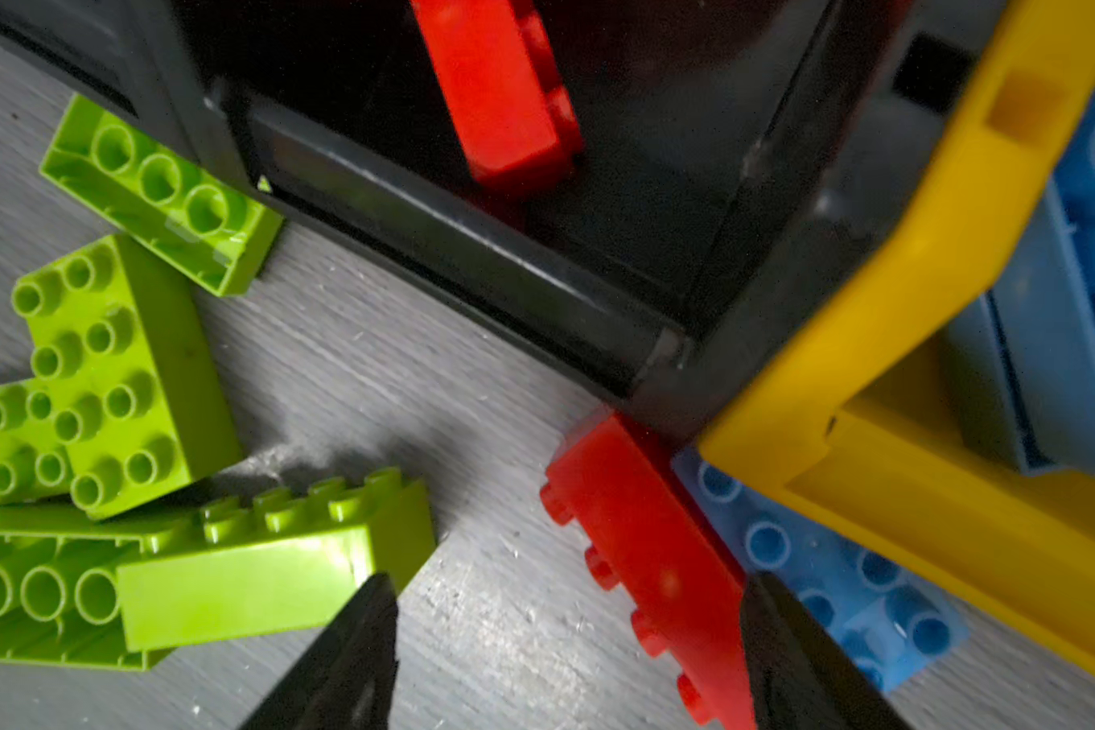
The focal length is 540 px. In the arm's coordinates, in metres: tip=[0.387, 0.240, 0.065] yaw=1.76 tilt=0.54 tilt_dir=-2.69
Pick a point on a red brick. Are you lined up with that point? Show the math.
Red brick: at (654, 572)
Spot straight below the gripper: (584, 554)
Offset right in the image ≈ 0.015 m
Offset up in the image ≈ -0.004 m
Image right, in the arm's axes = (cos(yaw), sin(yaw)) = (cos(1.76), sin(1.76)) = (-0.188, 0.982)
Image up, in the arm's axes = (-sin(yaw), cos(yaw)) = (-0.982, -0.188)
Move = offset right * image right + offset up * image up = 0.015 * (-0.188, 0.982) + (-0.004) * (-0.982, -0.188) = (0.001, 0.015) m
Target = tip + move = (0.387, 0.240) + (0.001, 0.015) = (0.388, 0.255) m
Length of the move = sqrt(0.001^2 + 0.015^2) = 0.015 m
Lined up (within 0.02 m)? 0.015 < 0.02, so yes
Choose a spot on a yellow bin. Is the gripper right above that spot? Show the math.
Yellow bin: at (1006, 204)
Spot straight below the gripper: (584, 554)
Offset right in the image ≈ 0.052 m
Offset up in the image ≈ 0.056 m
Image right, in the arm's axes = (cos(yaw), sin(yaw)) = (cos(1.76), sin(1.76)) = (-0.188, 0.982)
Image up, in the arm's axes = (-sin(yaw), cos(yaw)) = (-0.982, -0.188)
Move = offset right * image right + offset up * image up = 0.052 * (-0.188, 0.982) + 0.056 * (-0.982, -0.188) = (-0.065, 0.041) m
Target = tip + move = (0.387, 0.240) + (-0.065, 0.041) = (0.322, 0.281) m
Length of the move = sqrt((-0.065)^2 + 0.041^2) = 0.077 m
Lined up (within 0.02 m)? 0.077 >= 0.02, so no
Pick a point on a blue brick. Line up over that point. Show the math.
Blue brick: at (837, 580)
Spot straight below the gripper: (584, 554)
Offset right in the image ≈ 0.054 m
Offset up in the image ≈ -0.007 m
Image right, in the arm's axes = (cos(yaw), sin(yaw)) = (cos(1.76), sin(1.76)) = (-0.188, 0.982)
Image up, in the arm's axes = (-sin(yaw), cos(yaw)) = (-0.982, -0.188)
Move = offset right * image right + offset up * image up = 0.054 * (-0.188, 0.982) + (-0.007) * (-0.982, -0.188) = (-0.003, 0.054) m
Target = tip + move = (0.387, 0.240) + (-0.003, 0.054) = (0.384, 0.294) m
Length of the move = sqrt((-0.003)^2 + 0.054^2) = 0.054 m
Lined up to begin with (within 0.02 m)? 0.054 >= 0.02, so no
